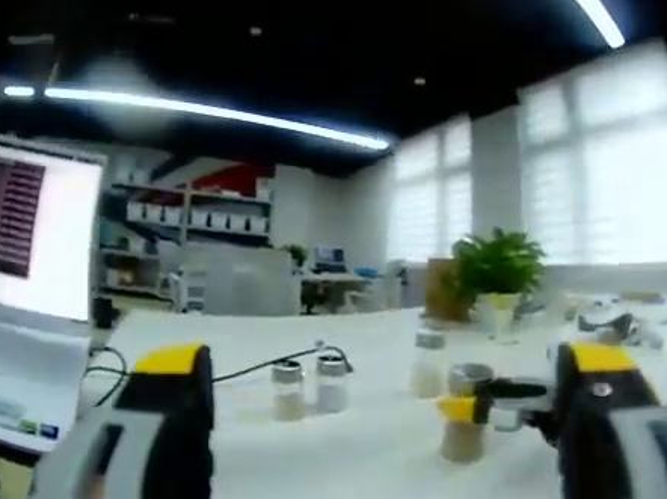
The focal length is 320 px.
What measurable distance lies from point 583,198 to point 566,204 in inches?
6.72

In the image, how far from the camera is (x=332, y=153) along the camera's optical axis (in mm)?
5567

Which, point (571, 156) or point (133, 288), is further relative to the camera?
point (133, 288)

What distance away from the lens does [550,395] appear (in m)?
0.242

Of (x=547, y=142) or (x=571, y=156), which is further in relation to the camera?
(x=547, y=142)

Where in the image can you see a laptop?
(0, 290)

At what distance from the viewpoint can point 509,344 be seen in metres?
0.789

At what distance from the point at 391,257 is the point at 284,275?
306.8 centimetres

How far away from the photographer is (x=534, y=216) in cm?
239.5

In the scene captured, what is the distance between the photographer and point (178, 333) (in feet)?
2.633

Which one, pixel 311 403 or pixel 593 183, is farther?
pixel 593 183

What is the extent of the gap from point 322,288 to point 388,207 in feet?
5.394

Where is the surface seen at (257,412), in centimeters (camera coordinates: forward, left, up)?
(44.9, 13.0, -26.2)

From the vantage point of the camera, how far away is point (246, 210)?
5148mm

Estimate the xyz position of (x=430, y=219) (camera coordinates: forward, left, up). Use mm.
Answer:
(3766, -1204, 367)

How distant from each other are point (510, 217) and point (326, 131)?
2.547m

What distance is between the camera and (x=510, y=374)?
0.568 m

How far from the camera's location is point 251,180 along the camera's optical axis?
5.266 meters
